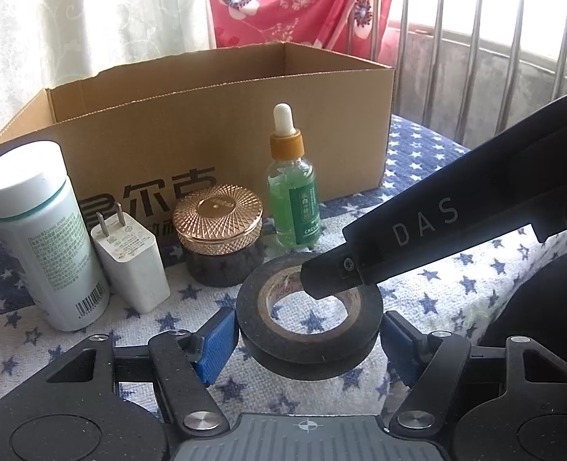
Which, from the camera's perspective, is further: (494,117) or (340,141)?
(494,117)

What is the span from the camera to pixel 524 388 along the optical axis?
0.059 metres

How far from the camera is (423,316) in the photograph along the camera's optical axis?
0.635ft

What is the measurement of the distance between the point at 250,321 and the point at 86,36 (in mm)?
947

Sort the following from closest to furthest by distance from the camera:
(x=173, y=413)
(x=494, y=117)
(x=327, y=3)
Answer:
(x=173, y=413)
(x=494, y=117)
(x=327, y=3)

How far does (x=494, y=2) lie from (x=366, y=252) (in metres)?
1.066

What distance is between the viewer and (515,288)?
0.724ft

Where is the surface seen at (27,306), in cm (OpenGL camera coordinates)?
(-17.8, -5.2, -19.7)

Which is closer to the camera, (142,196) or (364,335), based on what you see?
(364,335)

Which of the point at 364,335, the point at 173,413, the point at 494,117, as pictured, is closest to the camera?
the point at 173,413

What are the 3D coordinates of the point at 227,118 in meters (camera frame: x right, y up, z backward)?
(-0.036, 0.070, -0.215)

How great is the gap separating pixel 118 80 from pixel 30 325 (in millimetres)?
267

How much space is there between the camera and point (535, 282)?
211mm

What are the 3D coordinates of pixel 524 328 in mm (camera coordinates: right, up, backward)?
(153, -63, -186)

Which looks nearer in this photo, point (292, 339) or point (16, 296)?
point (292, 339)

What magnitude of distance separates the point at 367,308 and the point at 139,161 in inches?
6.33

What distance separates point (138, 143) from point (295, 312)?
5.35 inches

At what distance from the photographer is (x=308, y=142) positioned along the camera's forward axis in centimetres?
25.3

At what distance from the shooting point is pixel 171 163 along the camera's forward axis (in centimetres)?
21.6

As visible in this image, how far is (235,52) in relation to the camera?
1.205 feet

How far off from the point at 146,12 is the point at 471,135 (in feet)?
3.607

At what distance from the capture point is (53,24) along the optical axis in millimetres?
660

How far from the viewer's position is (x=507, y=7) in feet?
2.312
